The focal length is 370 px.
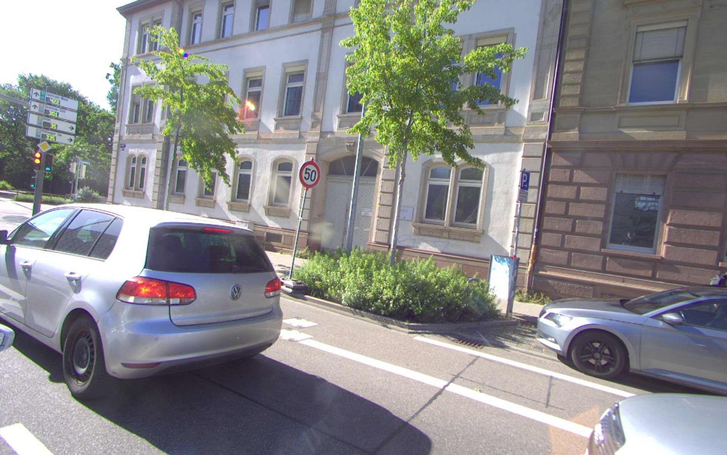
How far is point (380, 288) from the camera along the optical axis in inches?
288

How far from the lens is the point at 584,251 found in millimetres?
9963

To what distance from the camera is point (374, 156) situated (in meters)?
13.5

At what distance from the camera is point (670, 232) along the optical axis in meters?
9.07

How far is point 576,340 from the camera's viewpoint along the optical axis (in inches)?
225

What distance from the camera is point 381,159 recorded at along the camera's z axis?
13351mm

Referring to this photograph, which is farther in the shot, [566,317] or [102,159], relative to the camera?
[102,159]

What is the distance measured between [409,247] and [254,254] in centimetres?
942

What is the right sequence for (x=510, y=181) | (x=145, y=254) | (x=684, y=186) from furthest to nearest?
(x=510, y=181) → (x=684, y=186) → (x=145, y=254)

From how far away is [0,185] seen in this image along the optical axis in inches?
2872

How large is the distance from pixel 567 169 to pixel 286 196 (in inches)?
416

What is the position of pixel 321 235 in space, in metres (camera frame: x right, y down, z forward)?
(-1.78, -0.08, 15.07)

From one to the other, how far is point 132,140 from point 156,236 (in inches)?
883

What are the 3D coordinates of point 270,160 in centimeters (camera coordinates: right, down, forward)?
(-407, -322, 1613)

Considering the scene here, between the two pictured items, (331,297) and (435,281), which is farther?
(331,297)

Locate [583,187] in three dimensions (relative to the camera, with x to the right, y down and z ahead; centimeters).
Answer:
(586, -129, 1003)

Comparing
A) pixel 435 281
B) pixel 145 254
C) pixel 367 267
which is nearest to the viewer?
pixel 145 254

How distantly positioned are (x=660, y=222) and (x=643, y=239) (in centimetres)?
53

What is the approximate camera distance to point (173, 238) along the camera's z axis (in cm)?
298

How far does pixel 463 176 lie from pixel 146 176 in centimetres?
1748

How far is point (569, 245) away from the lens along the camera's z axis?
398 inches

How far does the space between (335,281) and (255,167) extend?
10443mm

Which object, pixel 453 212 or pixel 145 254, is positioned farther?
pixel 453 212
